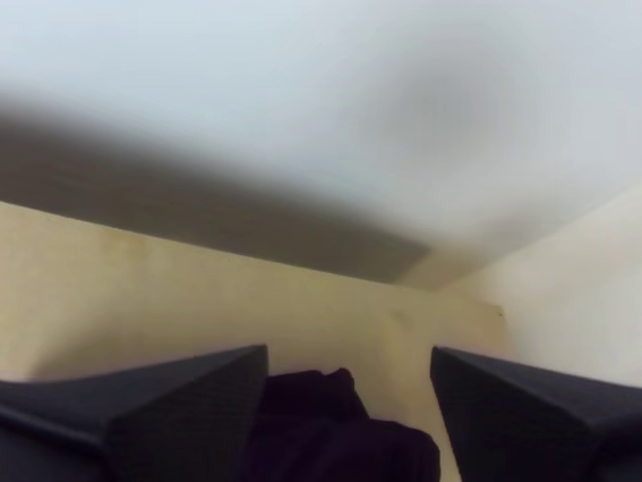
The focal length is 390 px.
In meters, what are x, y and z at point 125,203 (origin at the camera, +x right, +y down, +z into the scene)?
(-0.302, -0.059, 0.546)

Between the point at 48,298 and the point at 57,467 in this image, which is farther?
the point at 48,298

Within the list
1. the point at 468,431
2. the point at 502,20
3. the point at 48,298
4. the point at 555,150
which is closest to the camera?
the point at 468,431

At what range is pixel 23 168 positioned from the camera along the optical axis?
425 millimetres

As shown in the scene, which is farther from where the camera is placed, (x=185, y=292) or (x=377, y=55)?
(x=377, y=55)

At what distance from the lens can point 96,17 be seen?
28.4 cm

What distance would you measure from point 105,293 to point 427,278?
2.831ft

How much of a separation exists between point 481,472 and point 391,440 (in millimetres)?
256

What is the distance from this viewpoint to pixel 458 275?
100.5cm

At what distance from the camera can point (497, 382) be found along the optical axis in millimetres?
64

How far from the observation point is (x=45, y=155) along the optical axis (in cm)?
42.0

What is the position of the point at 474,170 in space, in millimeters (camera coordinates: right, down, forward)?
(246, -115, 587)

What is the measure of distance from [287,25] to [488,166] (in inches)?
15.66

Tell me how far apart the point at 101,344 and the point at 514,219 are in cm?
77.8

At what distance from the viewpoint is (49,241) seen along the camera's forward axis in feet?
0.760

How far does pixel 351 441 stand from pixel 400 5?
0.394m

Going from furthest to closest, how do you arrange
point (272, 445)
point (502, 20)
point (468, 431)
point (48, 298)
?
point (502, 20)
point (272, 445)
point (48, 298)
point (468, 431)

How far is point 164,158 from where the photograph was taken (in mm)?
478

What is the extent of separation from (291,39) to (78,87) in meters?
0.240

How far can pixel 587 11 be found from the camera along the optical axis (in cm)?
31.2

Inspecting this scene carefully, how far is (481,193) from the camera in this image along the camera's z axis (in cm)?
65.2

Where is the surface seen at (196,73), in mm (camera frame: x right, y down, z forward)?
(-133, -177, 372)
